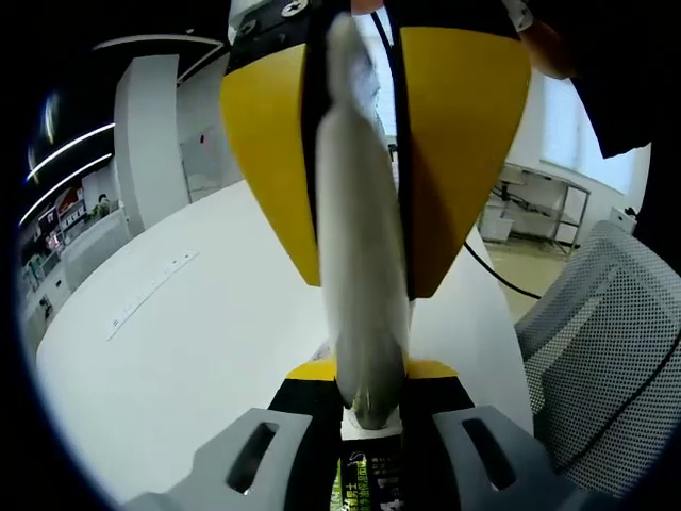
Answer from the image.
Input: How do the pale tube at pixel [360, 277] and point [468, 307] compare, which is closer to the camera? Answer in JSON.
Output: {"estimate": "pale tube at pixel [360, 277]"}
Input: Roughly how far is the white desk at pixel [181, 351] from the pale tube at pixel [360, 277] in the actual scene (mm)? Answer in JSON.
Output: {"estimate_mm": 276}
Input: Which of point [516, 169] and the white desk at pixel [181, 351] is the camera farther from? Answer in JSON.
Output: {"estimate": "point [516, 169]"}
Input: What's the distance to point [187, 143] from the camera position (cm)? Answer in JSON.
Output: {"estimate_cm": 202.6}
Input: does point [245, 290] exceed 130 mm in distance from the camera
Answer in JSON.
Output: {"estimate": true}
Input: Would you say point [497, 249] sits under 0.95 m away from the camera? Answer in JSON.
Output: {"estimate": false}
